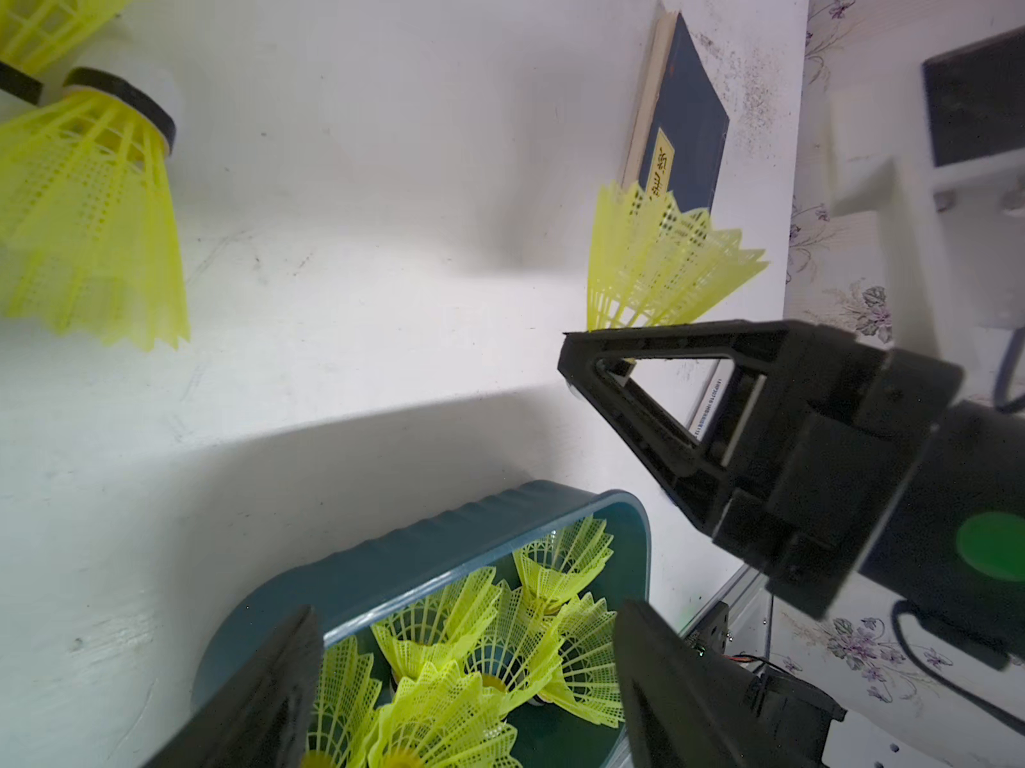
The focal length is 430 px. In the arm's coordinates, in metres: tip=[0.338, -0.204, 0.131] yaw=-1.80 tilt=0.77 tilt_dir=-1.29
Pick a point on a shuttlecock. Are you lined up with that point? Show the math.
Shuttlecock: at (658, 265)
Going straight down, the gripper lands at: (298, 478)
Error right in the picture ≈ 0.109 m
Error up in the picture ≈ 0.082 m
Picture right, in the arm's axes = (cos(yaw), sin(yaw)) = (cos(-1.80), sin(-1.80)) = (-0.227, -0.974)
Picture up, in the arm's axes = (-sin(yaw), cos(yaw)) = (0.974, -0.227)
Move = error right × picture right + error up × picture up = 0.109 × (-0.227, -0.974) + 0.082 × (0.974, -0.227) = (0.055, -0.125) m
Target = tip + move = (0.338, -0.204) + (0.055, -0.125) = (0.393, -0.329) m
Distance to move = √(0.055² + (-0.125)²) = 0.137 m
Lined up (within 0.02 m)? 0.137 ≥ 0.02, so no
